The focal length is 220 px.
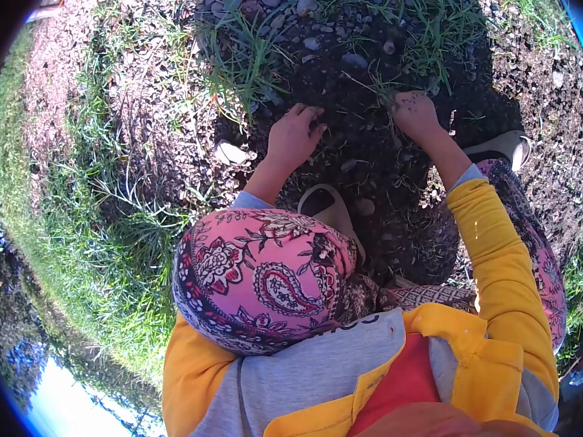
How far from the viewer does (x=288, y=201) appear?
0.526 metres

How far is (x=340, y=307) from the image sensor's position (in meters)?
0.194

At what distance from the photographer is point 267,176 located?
0.344 metres

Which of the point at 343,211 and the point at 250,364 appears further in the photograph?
the point at 343,211

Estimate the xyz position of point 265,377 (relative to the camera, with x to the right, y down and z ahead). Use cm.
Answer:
(-2.4, 13.0, 14.9)

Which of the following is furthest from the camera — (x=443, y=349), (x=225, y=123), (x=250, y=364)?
(x=225, y=123)

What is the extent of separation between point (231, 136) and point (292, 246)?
39.0 centimetres

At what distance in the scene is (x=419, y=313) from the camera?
17.2cm

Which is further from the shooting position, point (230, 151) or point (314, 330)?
point (230, 151)

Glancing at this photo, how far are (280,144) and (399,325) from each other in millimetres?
293

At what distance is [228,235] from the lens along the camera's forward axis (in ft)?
0.537

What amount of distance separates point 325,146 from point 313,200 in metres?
0.119

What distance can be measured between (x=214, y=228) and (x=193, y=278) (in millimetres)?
45

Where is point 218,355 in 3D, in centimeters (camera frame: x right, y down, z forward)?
(-7.1, 12.7, 17.3)

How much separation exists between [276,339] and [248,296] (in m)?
0.054

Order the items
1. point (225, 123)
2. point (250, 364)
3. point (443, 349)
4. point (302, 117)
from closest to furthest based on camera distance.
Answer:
point (443, 349)
point (250, 364)
point (302, 117)
point (225, 123)

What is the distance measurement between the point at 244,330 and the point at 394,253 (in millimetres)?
517

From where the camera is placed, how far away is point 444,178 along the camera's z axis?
0.278 m

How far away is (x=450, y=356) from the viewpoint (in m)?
0.123

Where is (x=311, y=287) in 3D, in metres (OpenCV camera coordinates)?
(0.015, 0.053, 0.168)

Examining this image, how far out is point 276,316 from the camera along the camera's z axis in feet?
0.515

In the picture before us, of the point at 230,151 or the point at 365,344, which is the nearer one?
the point at 365,344

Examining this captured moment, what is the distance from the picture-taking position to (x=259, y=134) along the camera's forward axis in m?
0.464
